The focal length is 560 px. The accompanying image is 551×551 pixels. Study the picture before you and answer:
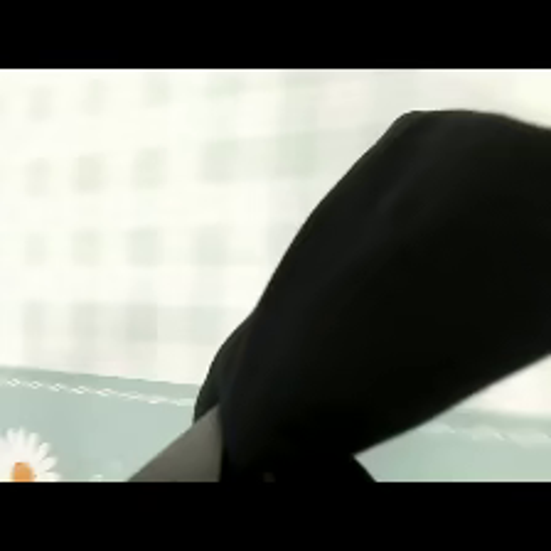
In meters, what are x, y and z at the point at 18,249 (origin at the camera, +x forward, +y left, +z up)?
(0.672, 0.263, 0.067)

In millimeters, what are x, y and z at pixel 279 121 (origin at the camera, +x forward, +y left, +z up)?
(509, -36, 167)

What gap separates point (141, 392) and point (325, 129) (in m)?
0.327

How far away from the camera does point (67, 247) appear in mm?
638

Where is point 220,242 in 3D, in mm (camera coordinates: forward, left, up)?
(549, 19, 62)

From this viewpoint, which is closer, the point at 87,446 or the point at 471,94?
the point at 471,94

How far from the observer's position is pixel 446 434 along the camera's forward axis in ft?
1.538

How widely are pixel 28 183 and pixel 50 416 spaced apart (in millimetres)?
276

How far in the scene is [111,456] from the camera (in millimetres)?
632

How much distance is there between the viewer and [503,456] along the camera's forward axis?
0.450 m

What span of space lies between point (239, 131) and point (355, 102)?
0.110 metres

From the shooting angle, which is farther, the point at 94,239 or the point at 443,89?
the point at 94,239

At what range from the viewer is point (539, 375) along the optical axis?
0.433 metres

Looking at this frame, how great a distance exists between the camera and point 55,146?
2.078 feet

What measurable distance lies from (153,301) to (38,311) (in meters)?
0.168

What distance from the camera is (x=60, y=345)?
0.655 m

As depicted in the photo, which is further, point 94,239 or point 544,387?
point 94,239

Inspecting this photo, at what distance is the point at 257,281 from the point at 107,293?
7.14 inches

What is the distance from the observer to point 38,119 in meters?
0.642

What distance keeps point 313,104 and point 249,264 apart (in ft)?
0.507

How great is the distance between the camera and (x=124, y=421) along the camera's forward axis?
0.620 meters
